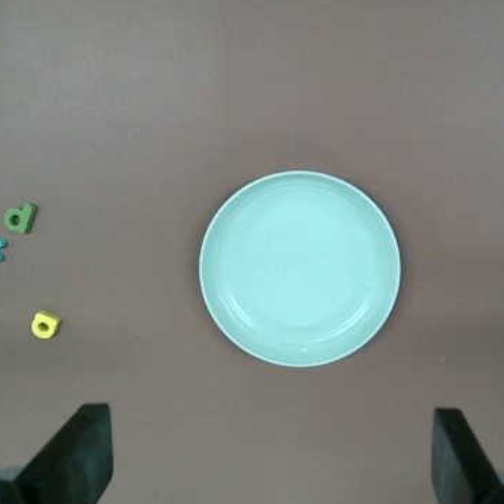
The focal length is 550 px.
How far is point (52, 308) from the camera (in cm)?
57.4
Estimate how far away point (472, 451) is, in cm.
12.2
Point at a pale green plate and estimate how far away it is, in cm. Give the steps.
Position in the image: (300, 268)
Edge pixels: (199, 269), (400, 269)
Size in pixels = 400 - 199 = 201 px
True size ~ 19.9 cm
Depth = focal length * true size / size in pixels = 550 * 19.9 / 201 = 54.5 cm
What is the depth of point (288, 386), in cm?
58.3
